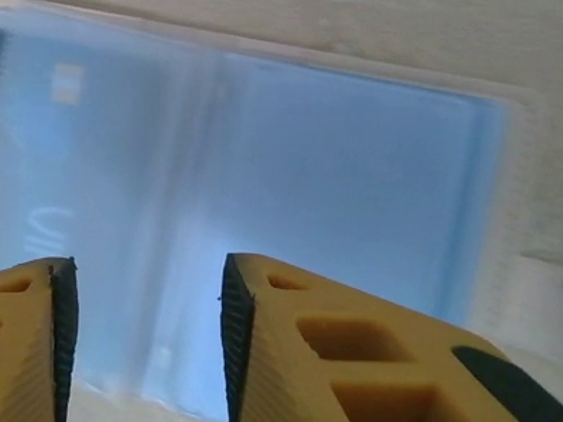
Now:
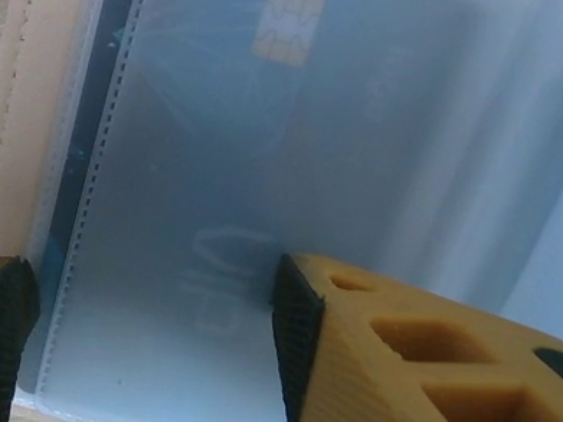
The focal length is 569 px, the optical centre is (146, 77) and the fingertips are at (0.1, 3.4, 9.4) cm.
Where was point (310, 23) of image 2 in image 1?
[78, 81]
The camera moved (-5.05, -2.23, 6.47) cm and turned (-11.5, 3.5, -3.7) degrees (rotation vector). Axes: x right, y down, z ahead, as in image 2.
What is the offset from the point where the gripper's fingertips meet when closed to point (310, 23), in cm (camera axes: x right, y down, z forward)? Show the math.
Match in image 1: (78, 81)
Lens distortion: small
Corrected for the turn = (78, 81) rotated by (11.5, -3.5, 3.7) degrees = (44, -41)
Parallax in x = 44 − 310 = -266 px
Pixels from centre = 44 − 146 = -102 px
Depth = (focal length × move right − pixels from centre × move ahead) / parallax = (569 × (-5.05) − (-102) × 6.47) / (-266) = (-2873.45 − (-659.94)) / (-266) = -2213.51 / (-266) = 8.3 cm
Right of the camera = (x − centre x) × depth / focal length = (310 − 146) × 8.3 / 569 = 2.4 cm
Down from the camera = (y − centre y) × depth / focal length = (23 − 77) × 8.3 / 569 = -0.8 cm
Offset = (right, down, depth) − fingertips = (2.4, -0.8, 8.3) − (0.1, 3.4, 9.4) = (2.3, -4.2, -1.1) cm
Between the fingers? no
